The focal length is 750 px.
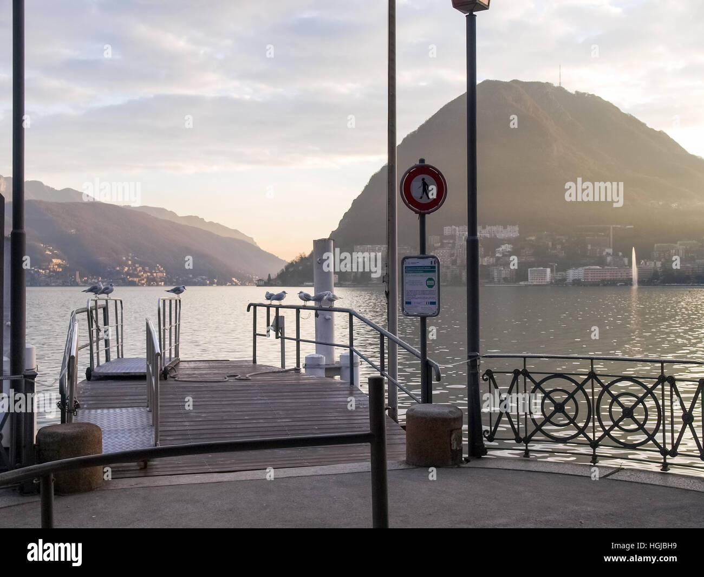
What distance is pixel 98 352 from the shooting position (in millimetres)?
13336

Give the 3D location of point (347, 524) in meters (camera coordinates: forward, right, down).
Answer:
(5.54, -0.03, 1.75)

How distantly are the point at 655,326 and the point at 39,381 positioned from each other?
50.2 m

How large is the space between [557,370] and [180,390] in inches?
899

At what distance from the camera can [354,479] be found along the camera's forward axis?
6957 millimetres

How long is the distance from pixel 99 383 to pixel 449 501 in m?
7.53

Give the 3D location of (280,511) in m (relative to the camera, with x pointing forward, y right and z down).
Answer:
(5.88, -0.56, 1.76)

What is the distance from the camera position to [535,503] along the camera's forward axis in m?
6.10

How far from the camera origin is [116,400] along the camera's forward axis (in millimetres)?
10422

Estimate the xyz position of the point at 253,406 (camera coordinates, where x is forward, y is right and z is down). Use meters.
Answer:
(10.40, -1.37, 1.64)

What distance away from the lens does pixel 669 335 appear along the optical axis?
51688 mm

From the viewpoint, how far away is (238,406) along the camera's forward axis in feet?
34.1

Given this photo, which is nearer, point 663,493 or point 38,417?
point 663,493

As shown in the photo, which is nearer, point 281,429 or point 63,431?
point 63,431

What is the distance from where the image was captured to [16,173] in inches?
270

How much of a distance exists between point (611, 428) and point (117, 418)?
5752 mm

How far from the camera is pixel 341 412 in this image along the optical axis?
1010cm

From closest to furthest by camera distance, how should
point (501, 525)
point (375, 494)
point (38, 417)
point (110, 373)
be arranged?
point (375, 494), point (501, 525), point (110, 373), point (38, 417)

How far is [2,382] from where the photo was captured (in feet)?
23.4

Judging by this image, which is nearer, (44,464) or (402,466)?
(44,464)

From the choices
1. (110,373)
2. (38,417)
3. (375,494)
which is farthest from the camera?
(38,417)

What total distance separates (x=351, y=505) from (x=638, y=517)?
7.25 ft

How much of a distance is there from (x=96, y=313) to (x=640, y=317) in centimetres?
6991
